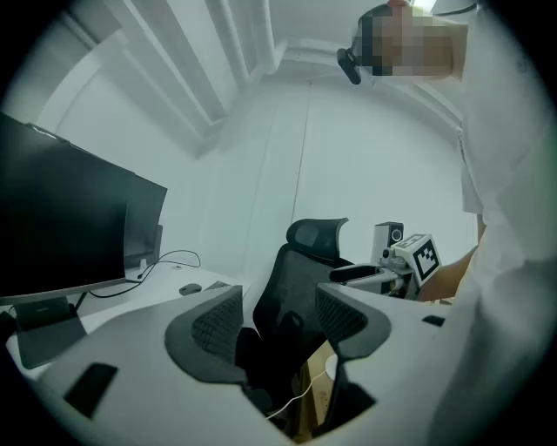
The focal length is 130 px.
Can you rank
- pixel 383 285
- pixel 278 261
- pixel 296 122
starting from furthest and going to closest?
1. pixel 296 122
2. pixel 278 261
3. pixel 383 285

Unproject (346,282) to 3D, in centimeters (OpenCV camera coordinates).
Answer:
(10.7, 9.5, 18.3)

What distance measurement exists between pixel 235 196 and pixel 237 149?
41.4cm

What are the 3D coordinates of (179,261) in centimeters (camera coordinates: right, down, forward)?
(-76.0, 30.1, 84.4)

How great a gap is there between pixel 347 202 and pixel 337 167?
0.29 metres

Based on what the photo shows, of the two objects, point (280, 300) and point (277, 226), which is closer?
point (280, 300)

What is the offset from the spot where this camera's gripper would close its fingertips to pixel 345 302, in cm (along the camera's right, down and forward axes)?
(2.6, -1.3, -5.4)

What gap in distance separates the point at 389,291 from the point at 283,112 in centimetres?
142.4

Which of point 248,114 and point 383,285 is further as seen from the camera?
point 248,114

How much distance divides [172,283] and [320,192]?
1071 millimetres

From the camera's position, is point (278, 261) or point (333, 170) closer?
point (278, 261)

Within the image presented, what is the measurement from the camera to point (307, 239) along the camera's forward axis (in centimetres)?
59.1

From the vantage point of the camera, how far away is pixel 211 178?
96.2 cm

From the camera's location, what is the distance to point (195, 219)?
0.93 metres

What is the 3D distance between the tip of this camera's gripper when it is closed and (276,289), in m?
0.62

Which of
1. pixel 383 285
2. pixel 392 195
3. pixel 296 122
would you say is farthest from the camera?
pixel 296 122

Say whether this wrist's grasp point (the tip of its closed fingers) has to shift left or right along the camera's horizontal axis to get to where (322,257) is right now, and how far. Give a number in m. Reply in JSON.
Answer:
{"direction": "right", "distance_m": 0.156}

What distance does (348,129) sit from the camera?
953mm

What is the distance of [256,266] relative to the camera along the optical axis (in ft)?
2.99

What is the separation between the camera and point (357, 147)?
934mm

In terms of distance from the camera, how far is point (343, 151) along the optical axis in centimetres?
94.1

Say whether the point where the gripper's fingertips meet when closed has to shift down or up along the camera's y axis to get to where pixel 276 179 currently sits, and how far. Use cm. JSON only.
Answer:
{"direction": "up", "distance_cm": 38.3}

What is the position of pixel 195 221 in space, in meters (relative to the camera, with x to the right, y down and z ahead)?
(-0.654, -0.007, 0.926)

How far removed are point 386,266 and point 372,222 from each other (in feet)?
2.80

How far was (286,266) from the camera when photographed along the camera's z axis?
67.5 centimetres

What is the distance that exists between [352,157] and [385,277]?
3.555 ft

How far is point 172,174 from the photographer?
27.85 inches
